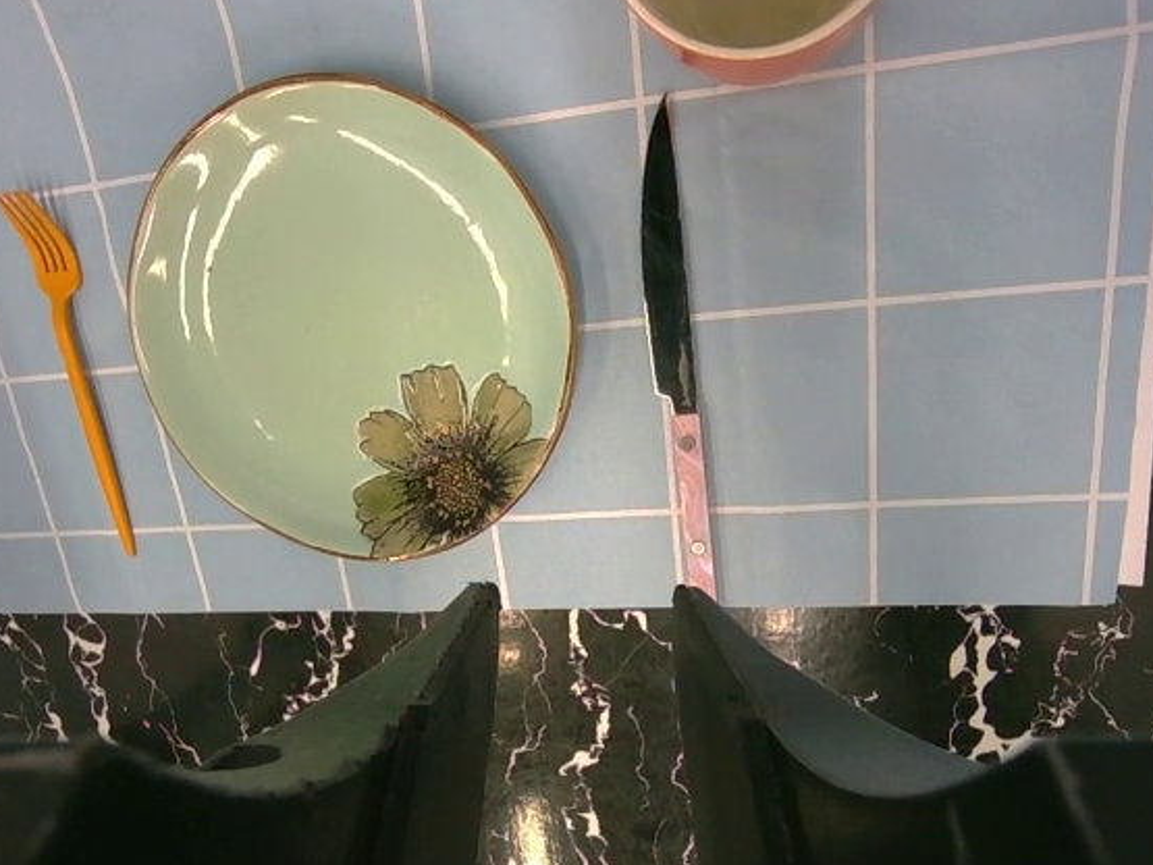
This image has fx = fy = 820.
Could you tell me the width of the pale green flower-printed plate? Tell me briefly. Answer: I'd put it at 19.6 cm.
How much distance separates the camera from the pale green flower-printed plate? Tell me briefly. Answer: Somewhere near 34.5 cm.
Any idea how far the pale green flower-printed plate at (350, 292) is from the slim orange utensil at (55, 258)? Tell me briefly. Answer: They're about 15.1 cm apart.
